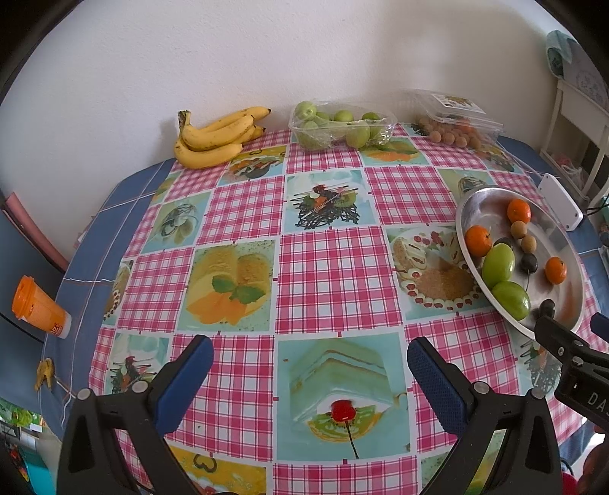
1. What's the camera's distance to pixel x=236, y=272 in centimetres?
26.6 centimetres
2. What is the distance between the camera and pixel x=243, y=433 in centimetres?
16.7 centimetres
3. i need the depth for pixel x=371, y=379
I need it in centimetres.
18.2 centimetres
4. How far apart, point to point, are pixel x=371, y=379 and pixel x=311, y=76 in centimetres?
53.3 centimetres
5. Let me know the depth of pixel x=306, y=142. I need it in centimetres.
35.9 centimetres
6. Depth estimate for pixel x=219, y=237, please. I need it in centimetres.
30.1 centimetres
7. How far from the camera would you say pixel x=311, y=76 is in centimetres?
36.8 centimetres
